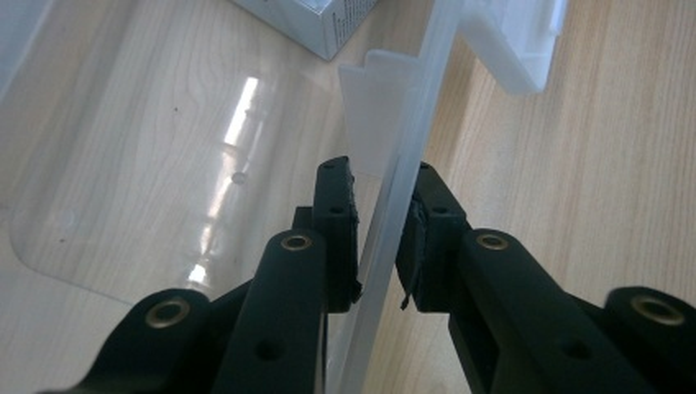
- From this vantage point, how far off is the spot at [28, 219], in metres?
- Around 0.179 metres.
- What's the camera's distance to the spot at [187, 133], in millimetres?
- Around 183 millimetres.
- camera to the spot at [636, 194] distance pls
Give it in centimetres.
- Around 16.5 centimetres.
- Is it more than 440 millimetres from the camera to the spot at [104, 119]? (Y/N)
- N.
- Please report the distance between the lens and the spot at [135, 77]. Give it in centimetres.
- Around 19.0 centimetres.
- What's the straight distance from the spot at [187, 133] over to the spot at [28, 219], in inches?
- Around 3.6 inches.
